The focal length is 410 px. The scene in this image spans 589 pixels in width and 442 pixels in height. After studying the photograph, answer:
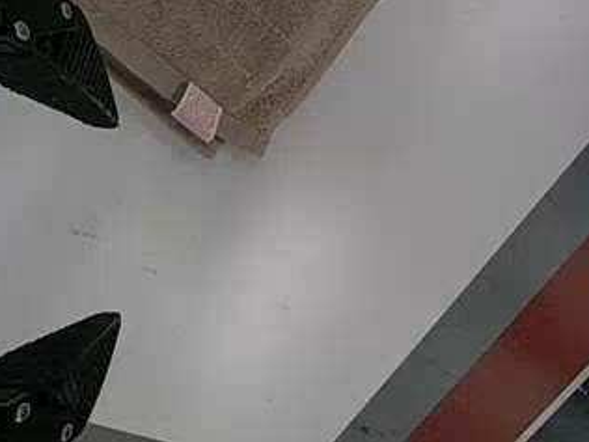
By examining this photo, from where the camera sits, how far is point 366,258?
0.340 metres

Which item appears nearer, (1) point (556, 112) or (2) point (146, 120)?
(2) point (146, 120)

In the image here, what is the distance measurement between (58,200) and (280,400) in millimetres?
254

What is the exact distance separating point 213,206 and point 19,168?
0.379 feet

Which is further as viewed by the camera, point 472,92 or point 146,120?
point 472,92

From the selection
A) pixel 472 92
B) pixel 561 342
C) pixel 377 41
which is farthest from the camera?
pixel 561 342

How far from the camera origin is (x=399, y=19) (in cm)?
27.1

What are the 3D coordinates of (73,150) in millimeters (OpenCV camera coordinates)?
(-129, -41, 228)

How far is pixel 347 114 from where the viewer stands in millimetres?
283

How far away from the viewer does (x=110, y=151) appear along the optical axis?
23.6 centimetres

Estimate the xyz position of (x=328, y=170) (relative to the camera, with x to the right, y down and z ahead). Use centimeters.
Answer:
(2.5, -3.6, 29.5)

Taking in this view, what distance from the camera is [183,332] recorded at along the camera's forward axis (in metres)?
0.303

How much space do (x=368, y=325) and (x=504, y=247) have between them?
152.8 cm

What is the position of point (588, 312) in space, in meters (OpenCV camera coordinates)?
(1.513, 0.472, 2.153)

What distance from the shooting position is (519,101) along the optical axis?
1.099 ft

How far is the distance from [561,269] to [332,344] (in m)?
1.944

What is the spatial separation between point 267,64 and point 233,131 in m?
0.045

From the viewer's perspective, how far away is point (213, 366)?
1.067 feet

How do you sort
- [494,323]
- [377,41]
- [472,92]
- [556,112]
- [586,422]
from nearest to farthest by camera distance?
[377,41]
[472,92]
[556,112]
[494,323]
[586,422]

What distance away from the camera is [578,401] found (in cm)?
251.6

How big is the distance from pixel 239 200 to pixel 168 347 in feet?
0.417

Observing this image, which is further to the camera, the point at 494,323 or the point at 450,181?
the point at 494,323

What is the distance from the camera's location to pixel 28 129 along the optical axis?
0.215 m
